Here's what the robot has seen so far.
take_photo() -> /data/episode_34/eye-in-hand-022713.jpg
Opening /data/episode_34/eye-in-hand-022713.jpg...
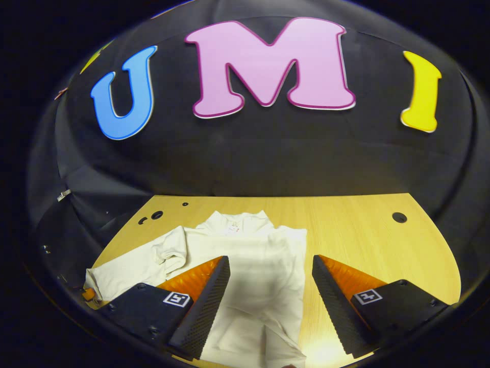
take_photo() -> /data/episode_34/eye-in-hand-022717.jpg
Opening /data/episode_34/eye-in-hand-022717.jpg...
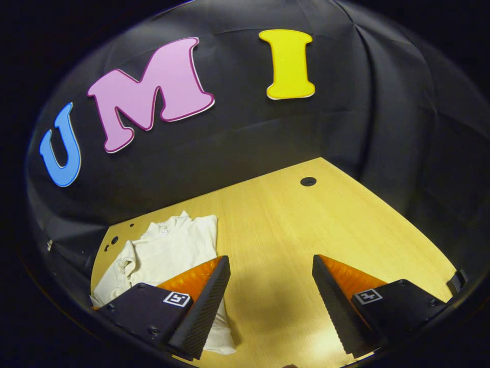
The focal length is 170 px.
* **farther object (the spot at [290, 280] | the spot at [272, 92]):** the spot at [272, 92]
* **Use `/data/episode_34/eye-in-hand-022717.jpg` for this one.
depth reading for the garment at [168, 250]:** 384 mm
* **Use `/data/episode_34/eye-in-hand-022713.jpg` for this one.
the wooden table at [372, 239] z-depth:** 287 mm
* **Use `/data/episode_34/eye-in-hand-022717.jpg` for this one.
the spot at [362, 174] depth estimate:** 539 mm
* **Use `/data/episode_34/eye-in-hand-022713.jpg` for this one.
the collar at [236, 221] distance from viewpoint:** 461 mm
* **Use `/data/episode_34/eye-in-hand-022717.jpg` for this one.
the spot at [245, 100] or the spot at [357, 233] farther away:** the spot at [245, 100]
